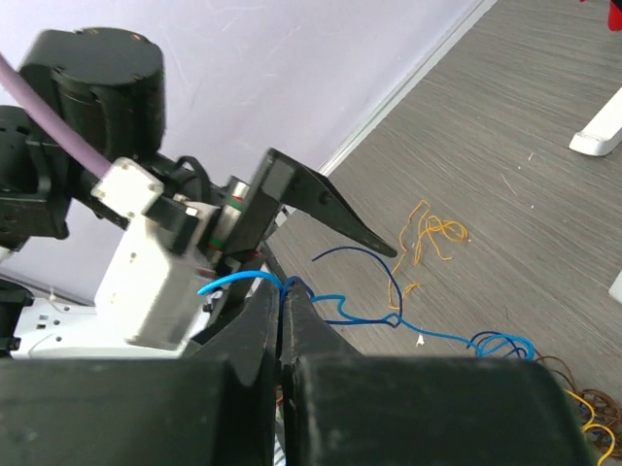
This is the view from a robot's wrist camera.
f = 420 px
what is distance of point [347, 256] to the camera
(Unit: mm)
592 mm
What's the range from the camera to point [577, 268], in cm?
41.1 cm
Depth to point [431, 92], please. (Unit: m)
0.639 m
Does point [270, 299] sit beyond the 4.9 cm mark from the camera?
Yes
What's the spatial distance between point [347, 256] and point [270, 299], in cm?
47.7 cm
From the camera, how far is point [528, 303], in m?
0.423 m
